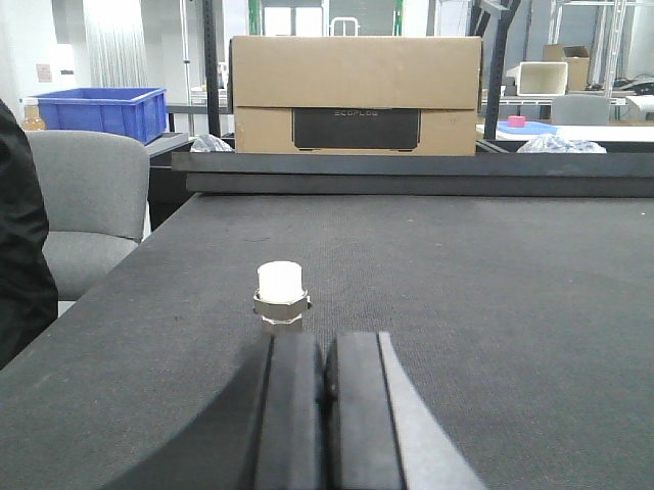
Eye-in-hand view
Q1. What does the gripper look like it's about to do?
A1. Pick up the small white object

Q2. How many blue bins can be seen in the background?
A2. One

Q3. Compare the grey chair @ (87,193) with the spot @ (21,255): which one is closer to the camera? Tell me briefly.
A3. The spot @ (21,255), it seems.

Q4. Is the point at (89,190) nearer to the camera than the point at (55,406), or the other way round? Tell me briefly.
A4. Looks like the point at (55,406).

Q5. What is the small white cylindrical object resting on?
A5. The dark table surface

